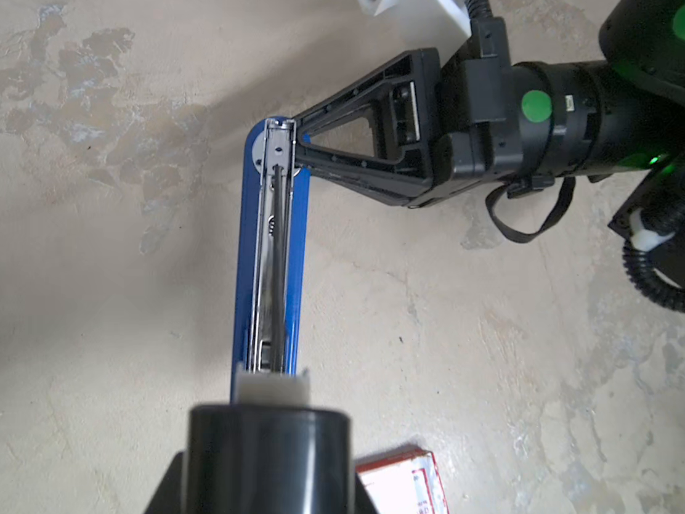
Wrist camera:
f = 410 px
Q1. How far into the scene is the surface at x=58, y=206, counting from the camera? [cm]
A1. 24.4 centimetres

Q2. As seen in the photo, which lies farther from the camera: the surface at x=271, y=191 or the surface at x=279, y=438?
A2. The surface at x=271, y=191

Q3. The surface at x=82, y=170 is how far from the camera? [cm]
A3. 25.5 centimetres

Q4. At what distance from the camera does the surface at x=0, y=201 appear? [cm]
A4. 23.2 centimetres

Q5. Compare the depth of the surface at x=145, y=251 and the surface at x=316, y=252. Which is farther?
A5. The surface at x=316, y=252

Q6. Q: distance between the surface at x=82, y=170 and the surface at x=0, y=201? [cm]
A6. 5.5 centimetres

